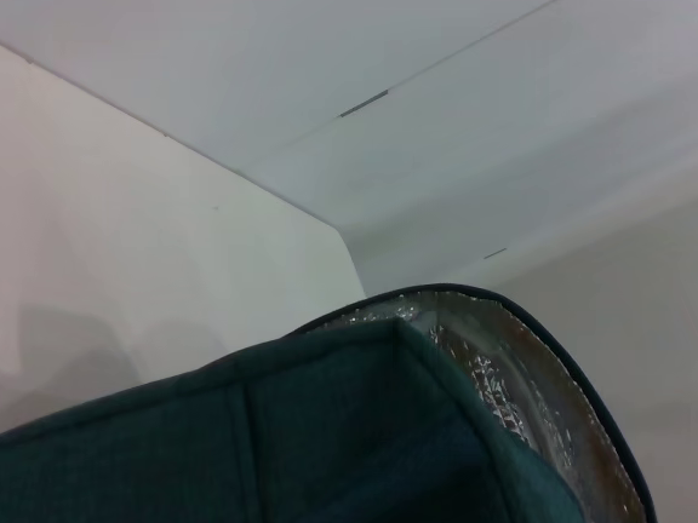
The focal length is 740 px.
* **which nearer point (295, 45) vs point (532, 289):** point (295, 45)
* **point (142, 68) to point (136, 103) straight line (cm):** 3
* **point (142, 68) depth value (cm):** 43
* **point (67, 386) compared to point (405, 69), nearer:** point (67, 386)
* **Euclidean point (67, 386)–point (532, 289) (cm):** 126
